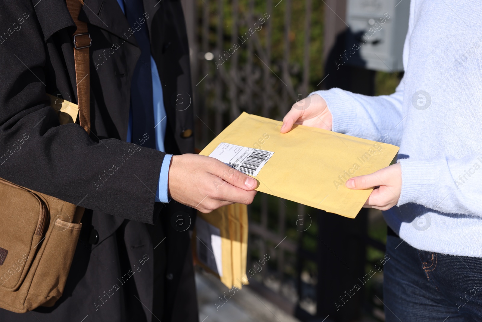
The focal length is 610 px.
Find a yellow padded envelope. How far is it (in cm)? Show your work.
Position in the image: (302, 161)
Edge pixels: (209, 143), (389, 164)
Span in pixels = √((389 − 209)² + (164 − 143)²) = 181 px
Physical span ≈ 25.3 cm
Depth = focal length × physical span / span in pixels = 610 × 25.3 / 181 = 85.3 cm
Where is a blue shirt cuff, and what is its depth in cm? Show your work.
Position in the image: (163, 181)
Edge pixels: (160, 202), (167, 154)
Span in pixels = √((167 − 160)² + (202 − 154)²) = 49 px
Physical span ≈ 6.7 cm
Depth = focal length × physical span / span in pixels = 610 × 6.7 / 49 = 83.4 cm
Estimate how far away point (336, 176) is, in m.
0.82
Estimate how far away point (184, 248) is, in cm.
111.2
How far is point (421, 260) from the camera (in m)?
0.91
